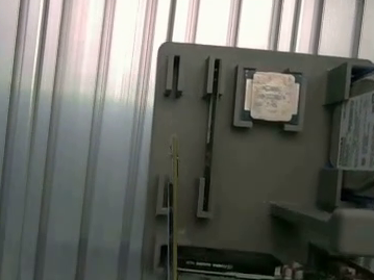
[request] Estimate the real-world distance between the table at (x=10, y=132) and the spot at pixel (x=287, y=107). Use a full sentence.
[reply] Measured in 3D, the distance from the table at (x=10, y=132) to the spot at pixel (x=287, y=107) is 0.258 m.
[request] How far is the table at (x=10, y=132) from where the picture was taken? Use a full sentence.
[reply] The depth at the table at (x=10, y=132) is 0.378 m.
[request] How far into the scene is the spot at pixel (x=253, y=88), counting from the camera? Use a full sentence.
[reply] The depth of the spot at pixel (x=253, y=88) is 0.382 m.
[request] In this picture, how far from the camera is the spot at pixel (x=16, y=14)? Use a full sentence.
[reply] The spot at pixel (x=16, y=14) is at a depth of 0.386 m.
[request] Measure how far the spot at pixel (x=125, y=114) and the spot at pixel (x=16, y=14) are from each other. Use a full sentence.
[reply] Taking depth into account, the spot at pixel (x=125, y=114) and the spot at pixel (x=16, y=14) are 0.140 m apart.
